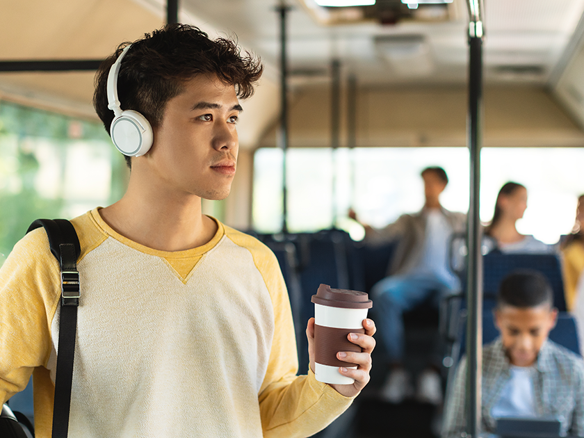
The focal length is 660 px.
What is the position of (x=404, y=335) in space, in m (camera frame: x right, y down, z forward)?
(0.95, 0.98, 5.57)

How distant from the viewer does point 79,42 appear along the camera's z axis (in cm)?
350

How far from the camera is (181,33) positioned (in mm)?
1145

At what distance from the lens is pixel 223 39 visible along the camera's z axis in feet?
3.91

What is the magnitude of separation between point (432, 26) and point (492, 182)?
336 centimetres

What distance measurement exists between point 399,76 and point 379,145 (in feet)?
3.38

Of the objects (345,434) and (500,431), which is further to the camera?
(345,434)

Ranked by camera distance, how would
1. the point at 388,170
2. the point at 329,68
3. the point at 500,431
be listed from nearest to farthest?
the point at 500,431
the point at 329,68
the point at 388,170

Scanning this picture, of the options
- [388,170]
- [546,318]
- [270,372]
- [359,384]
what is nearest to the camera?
[359,384]

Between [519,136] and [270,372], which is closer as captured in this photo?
[270,372]

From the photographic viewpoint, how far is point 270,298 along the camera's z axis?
1248 millimetres

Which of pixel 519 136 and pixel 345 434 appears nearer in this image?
pixel 345 434

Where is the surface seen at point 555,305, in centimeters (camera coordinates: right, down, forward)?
(131, 43, 330)

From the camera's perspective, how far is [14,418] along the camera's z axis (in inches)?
48.9

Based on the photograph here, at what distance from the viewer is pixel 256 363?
1.21 meters

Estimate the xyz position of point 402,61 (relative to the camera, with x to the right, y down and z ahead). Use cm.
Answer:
(110, -157, 658)

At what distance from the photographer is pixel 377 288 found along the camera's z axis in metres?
5.76

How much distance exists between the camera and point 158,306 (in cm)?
110

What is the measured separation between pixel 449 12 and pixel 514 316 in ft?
7.87

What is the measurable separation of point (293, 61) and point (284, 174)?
2.61 metres

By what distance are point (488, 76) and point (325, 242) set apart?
4021 millimetres

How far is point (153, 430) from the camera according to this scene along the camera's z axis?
3.49ft

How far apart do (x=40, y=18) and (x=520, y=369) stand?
2.57 metres
